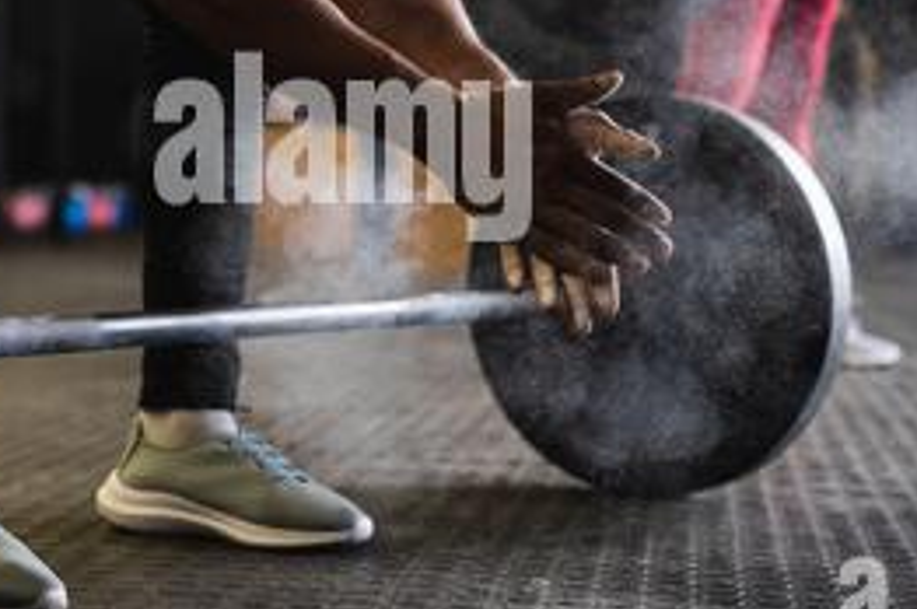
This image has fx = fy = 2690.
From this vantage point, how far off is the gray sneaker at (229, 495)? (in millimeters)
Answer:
2878
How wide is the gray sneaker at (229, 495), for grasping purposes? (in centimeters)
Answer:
11.5
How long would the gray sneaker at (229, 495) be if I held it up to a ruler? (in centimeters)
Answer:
28.2
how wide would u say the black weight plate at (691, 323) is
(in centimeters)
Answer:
43.9
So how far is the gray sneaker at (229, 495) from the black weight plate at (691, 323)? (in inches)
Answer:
22.8
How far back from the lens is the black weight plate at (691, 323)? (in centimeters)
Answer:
307.1
